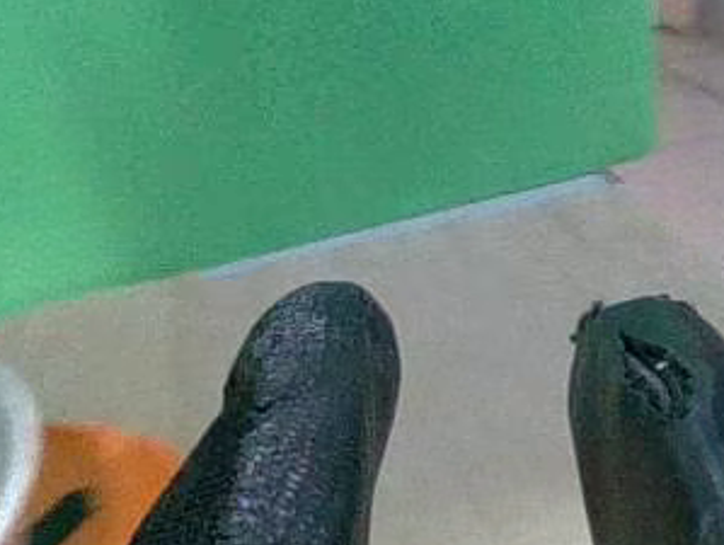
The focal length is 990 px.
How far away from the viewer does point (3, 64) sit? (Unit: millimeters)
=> 434 millimeters
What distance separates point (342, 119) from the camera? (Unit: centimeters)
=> 47.7 centimeters
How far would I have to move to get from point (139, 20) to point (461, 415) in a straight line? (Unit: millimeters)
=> 222 millimeters
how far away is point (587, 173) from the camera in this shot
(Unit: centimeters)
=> 51.7 centimeters
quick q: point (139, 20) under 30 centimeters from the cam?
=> nope
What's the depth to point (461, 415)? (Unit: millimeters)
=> 366 millimeters
